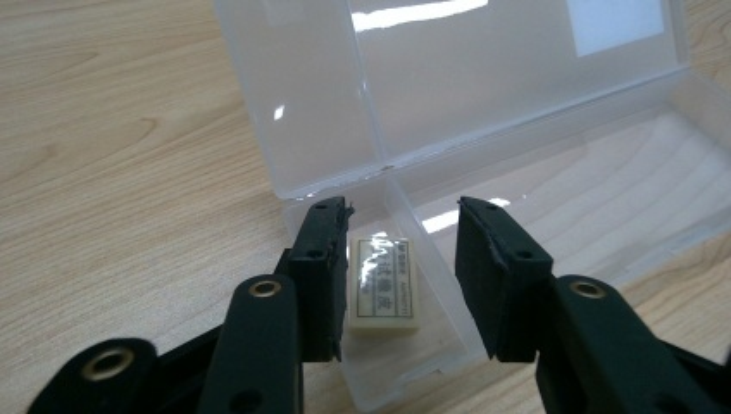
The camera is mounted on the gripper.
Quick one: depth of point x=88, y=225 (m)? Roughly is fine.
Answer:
0.14 m
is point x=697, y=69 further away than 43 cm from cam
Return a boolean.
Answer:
false
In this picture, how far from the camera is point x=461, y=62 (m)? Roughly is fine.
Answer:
0.15 m
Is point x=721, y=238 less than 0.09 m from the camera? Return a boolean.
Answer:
false
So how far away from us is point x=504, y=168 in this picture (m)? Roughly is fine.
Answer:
0.17 m
